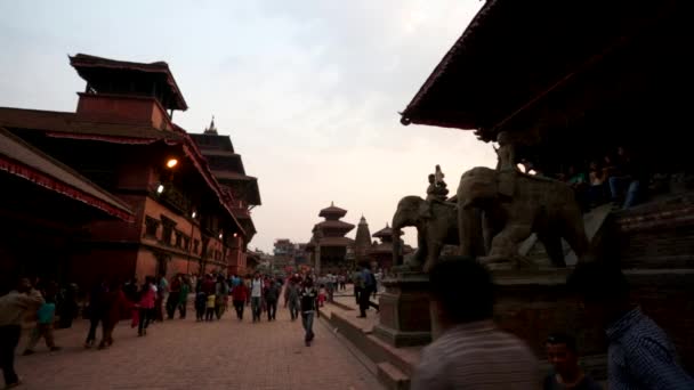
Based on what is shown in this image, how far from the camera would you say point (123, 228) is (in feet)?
45.4

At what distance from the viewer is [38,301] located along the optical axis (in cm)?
641

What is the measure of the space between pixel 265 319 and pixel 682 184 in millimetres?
13671

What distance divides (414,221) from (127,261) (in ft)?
38.0

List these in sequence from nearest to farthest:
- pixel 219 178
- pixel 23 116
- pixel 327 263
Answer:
pixel 23 116, pixel 219 178, pixel 327 263

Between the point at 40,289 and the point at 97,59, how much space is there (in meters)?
11.8

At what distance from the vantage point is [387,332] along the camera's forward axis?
6406 millimetres

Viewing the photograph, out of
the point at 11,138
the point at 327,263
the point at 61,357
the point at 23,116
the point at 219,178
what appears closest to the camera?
the point at 61,357

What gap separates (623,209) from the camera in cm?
565

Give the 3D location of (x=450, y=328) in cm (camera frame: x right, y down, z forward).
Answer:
(40, 52, 146)

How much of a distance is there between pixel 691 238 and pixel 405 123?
19.0 ft

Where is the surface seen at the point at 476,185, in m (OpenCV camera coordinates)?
(1.57, -0.12, 4.55)

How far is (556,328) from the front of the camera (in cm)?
407

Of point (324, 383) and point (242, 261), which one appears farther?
point (242, 261)

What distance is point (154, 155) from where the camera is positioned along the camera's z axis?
14805 millimetres

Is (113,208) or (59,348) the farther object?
(113,208)

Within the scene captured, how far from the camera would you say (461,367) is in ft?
4.36

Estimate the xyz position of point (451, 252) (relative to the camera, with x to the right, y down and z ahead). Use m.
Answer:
(2.50, 1.38, 9.00)

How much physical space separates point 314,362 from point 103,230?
1068 centimetres

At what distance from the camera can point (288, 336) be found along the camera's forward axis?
10672 mm

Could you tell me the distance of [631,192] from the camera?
228 inches

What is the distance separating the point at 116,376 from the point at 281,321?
8.90 meters

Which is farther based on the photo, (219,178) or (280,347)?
(219,178)
